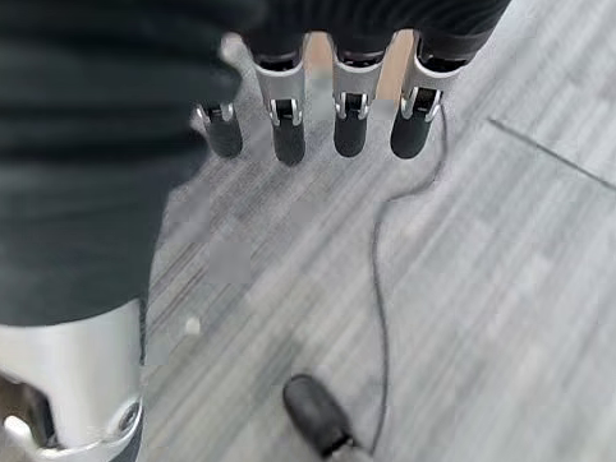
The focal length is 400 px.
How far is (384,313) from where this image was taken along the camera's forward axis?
63.2 centimetres

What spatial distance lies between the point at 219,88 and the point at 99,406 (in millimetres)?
59

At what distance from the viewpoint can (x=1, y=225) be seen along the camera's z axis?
0.046 meters

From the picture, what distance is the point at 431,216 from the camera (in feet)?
2.257

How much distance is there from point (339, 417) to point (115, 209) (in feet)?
1.818

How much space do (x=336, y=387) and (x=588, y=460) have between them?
365 mm

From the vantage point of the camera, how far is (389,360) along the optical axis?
609 mm

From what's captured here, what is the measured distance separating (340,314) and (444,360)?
0.165m

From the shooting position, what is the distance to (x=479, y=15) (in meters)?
0.076

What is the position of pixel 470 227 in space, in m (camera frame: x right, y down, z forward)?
(0.266, -0.005, 0.684)

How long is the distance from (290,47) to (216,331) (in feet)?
1.824

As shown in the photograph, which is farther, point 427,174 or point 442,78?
point 427,174

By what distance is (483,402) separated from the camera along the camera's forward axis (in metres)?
0.601

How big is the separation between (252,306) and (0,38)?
60.3 centimetres

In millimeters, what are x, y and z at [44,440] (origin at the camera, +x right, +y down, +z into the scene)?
(-48, 38, 67)

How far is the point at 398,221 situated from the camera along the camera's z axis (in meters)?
0.682

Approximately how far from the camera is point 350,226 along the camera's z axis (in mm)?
675

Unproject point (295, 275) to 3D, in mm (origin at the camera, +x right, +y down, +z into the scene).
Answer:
(-19, 71, 643)

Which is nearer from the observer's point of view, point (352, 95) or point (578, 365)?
point (352, 95)

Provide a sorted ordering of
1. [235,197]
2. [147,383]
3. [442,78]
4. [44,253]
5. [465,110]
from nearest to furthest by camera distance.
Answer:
[44,253], [442,78], [147,383], [235,197], [465,110]

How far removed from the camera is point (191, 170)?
0.198ft

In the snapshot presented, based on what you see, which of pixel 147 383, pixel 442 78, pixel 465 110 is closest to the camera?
pixel 442 78
